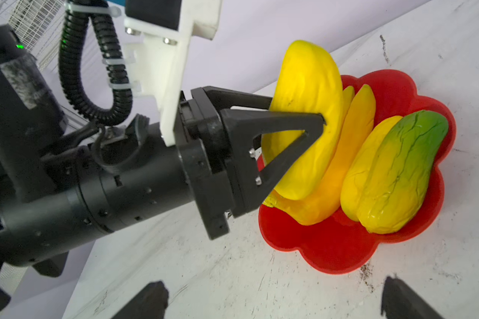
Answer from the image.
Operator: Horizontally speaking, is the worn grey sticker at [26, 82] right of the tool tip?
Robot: No.
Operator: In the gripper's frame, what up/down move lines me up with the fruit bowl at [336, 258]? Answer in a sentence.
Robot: The up/down offset of the fruit bowl at [336, 258] from the tool axis, in the gripper's own frame, is 12.4 cm down.
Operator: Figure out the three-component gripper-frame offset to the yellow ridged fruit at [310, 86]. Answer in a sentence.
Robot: That's 3.0 cm to the right, 4.2 cm up and 11.9 cm forward.
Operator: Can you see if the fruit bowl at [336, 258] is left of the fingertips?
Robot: No.
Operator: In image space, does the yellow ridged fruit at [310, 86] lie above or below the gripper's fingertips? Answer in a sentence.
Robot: In the photo, the yellow ridged fruit at [310, 86] is above the gripper's fingertips.
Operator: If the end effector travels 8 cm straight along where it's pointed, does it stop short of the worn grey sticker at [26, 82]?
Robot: No.
